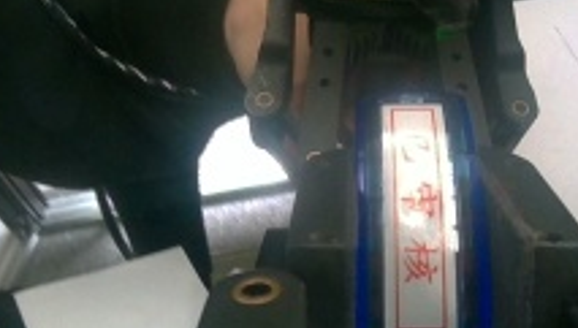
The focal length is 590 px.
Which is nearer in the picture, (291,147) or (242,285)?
(242,285)

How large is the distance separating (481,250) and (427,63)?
0.097 m

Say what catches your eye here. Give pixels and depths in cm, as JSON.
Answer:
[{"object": "small blue stamp", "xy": [419, 248], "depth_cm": 8.8}]

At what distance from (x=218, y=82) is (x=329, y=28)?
0.380 ft

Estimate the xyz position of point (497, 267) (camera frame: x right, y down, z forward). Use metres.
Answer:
(0.030, 0.015, 0.082)

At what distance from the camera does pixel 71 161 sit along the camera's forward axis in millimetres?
326

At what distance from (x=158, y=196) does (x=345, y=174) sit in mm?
404

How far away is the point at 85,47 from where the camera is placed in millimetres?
294

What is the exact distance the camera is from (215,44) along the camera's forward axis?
10.59 inches

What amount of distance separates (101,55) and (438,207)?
0.238 m

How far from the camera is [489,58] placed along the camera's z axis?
16.5 cm

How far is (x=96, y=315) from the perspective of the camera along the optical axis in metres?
0.363

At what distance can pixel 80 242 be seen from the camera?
157.0 cm

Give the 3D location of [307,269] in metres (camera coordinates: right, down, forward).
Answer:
(0.003, 0.013, 0.075)

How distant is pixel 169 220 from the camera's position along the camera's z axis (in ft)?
1.632

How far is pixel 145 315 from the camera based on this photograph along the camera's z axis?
364mm

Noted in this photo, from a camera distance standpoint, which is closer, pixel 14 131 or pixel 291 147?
pixel 291 147

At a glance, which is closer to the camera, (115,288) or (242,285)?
(242,285)
